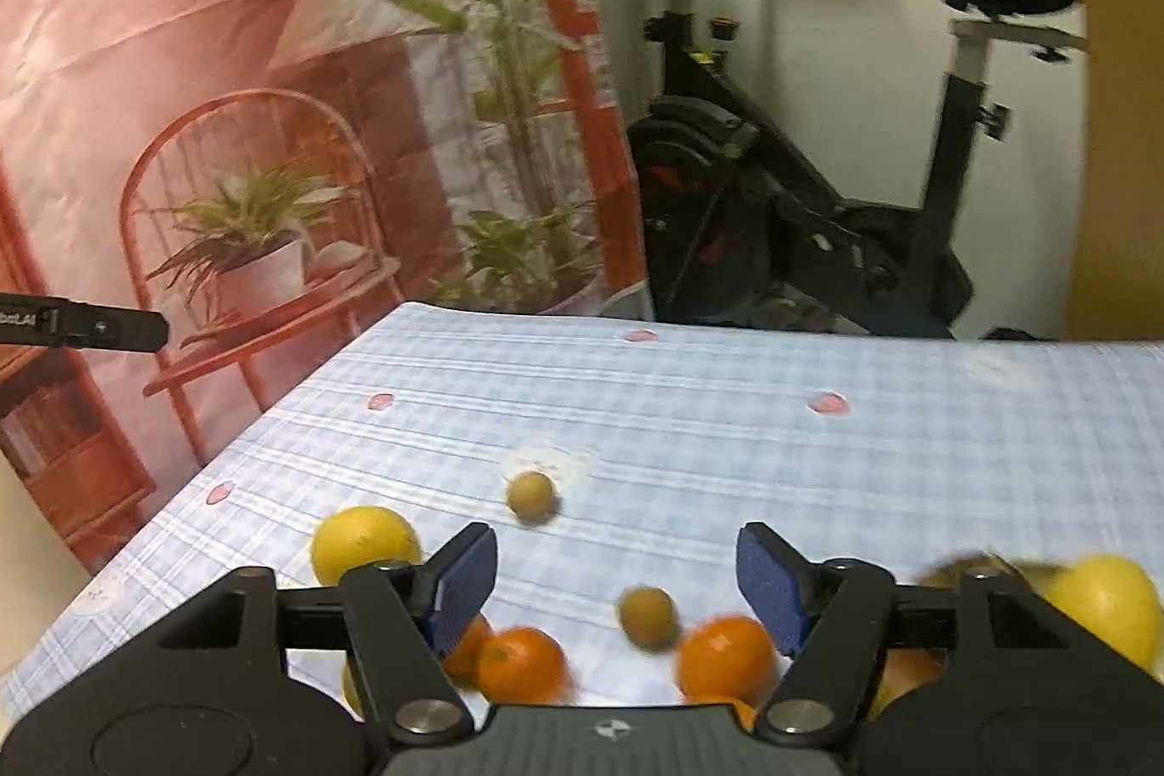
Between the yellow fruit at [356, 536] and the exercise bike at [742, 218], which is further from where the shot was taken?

The exercise bike is further away.

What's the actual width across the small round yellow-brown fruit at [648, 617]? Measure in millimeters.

I'd estimate 26mm.

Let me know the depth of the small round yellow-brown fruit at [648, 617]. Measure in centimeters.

Depth: 26.6cm.

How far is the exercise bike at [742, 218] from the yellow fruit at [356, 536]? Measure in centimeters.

I'd say 105.1cm.

